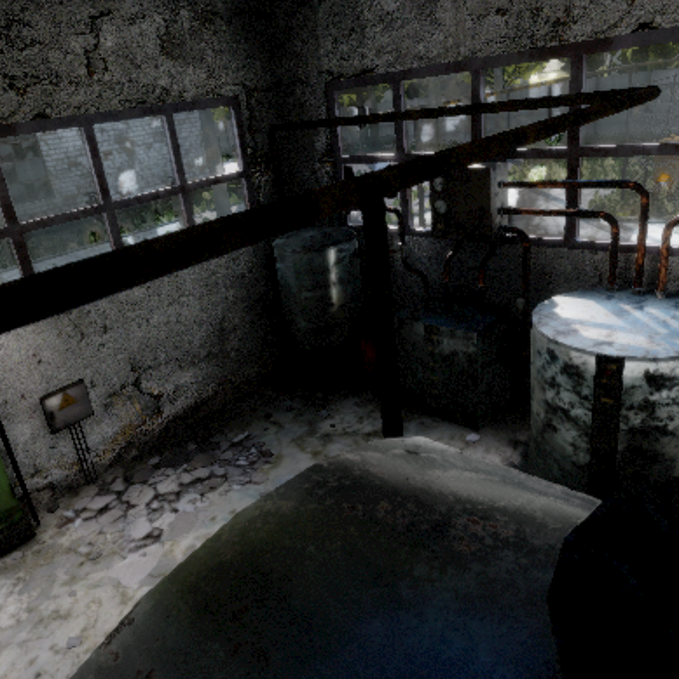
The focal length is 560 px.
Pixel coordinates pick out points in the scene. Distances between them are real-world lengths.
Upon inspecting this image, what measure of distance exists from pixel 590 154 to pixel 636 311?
2.02m

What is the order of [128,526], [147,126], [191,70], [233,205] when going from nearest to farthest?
1. [128,526]
2. [191,70]
3. [233,205]
4. [147,126]

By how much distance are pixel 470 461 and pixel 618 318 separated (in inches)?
197

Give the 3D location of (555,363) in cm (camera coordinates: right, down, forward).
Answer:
(234, 25, 629)

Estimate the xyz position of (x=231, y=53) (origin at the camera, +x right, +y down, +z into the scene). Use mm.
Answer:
(-1765, -4624, 8713)

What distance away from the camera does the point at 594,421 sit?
20.2ft

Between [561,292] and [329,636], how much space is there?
7.34 meters

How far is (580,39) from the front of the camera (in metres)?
6.53

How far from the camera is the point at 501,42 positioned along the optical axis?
23.2 ft

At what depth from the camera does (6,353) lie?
7.02 meters

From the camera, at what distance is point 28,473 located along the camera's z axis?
298 inches

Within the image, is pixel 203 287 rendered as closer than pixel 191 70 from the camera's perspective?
No

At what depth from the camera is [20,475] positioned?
7158mm

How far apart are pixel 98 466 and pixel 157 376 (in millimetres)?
1612

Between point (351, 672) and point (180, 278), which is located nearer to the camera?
point (351, 672)

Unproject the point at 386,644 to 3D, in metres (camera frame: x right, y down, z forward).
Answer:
(0.10, 0.70, 1.33)

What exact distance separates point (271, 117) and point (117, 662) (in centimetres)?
946

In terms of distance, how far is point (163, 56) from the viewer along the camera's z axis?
7.85 metres

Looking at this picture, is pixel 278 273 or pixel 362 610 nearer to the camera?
pixel 362 610

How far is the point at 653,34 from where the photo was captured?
6120 millimetres

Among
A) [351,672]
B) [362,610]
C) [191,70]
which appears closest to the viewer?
[351,672]

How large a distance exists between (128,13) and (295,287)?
4623 millimetres

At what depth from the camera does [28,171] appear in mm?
32034
